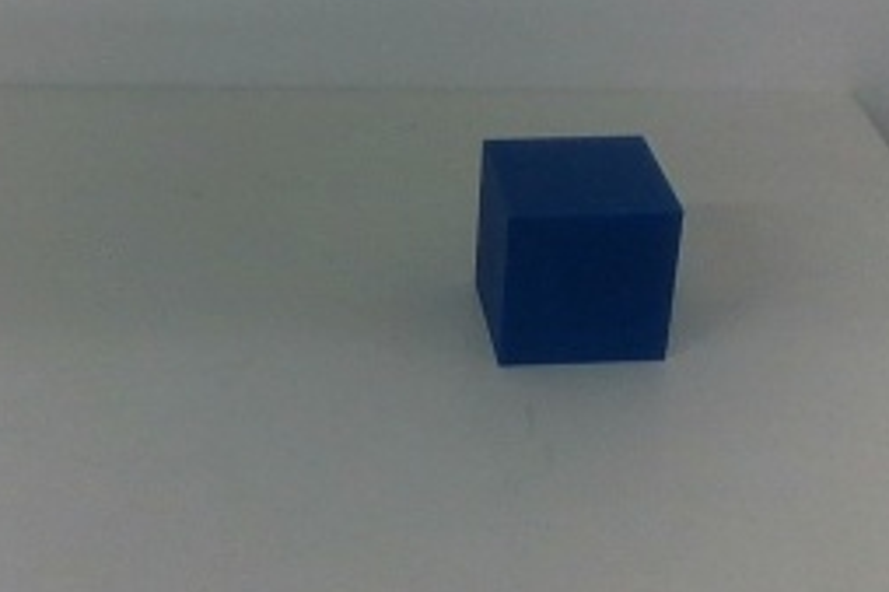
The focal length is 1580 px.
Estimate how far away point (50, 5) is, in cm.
64.0
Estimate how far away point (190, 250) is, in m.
0.528
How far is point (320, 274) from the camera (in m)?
0.516
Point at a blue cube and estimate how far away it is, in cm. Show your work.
Position in the image: (575, 246)
Edge pixels: (579, 138), (579, 362)
Size in the image = 362 - 138 = 224 px
Real size ≈ 6.8 cm
Depth = focal length · real size / size in the image = 1580 · 6.8 / 224 = 48.0 cm
